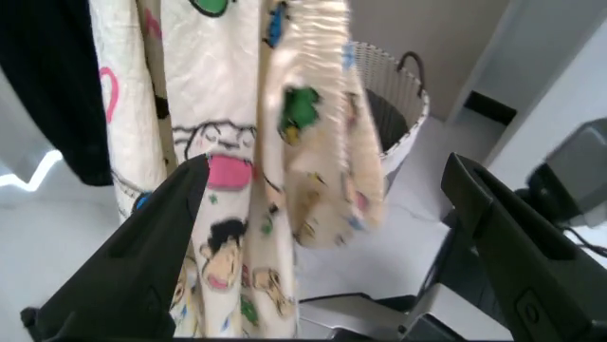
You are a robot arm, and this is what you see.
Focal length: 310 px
So how much further back is the spot at (408, 161) than the spot at (403, 291), then?
Answer:
Roughly 34 centimeters farther from the camera.
how far away is the spot at (398, 95) from the camera in this shot
Answer:
It's about 94 centimeters away.
camera to the spot at (33, 62) distance pls
Answer:
Looks like 42 centimeters.
Measure the straight-line distance from the spot at (383, 75) to the spot at (403, 291).
Answer:
Estimated: 67 centimeters.
I'm wondering how far the spot at (33, 62) is from the spot at (408, 161).
Answer:
About 118 centimeters.
So is the spot at (383, 75) further from the camera than 200 centimeters, would you say? Yes or no?
Answer:
No.
Depth estimate for the spot at (372, 27), please.
Answer:
It's about 147 centimeters away.
Find the distance between the spot at (101, 228) and the camera.
Answer:
About 97 centimeters from the camera.
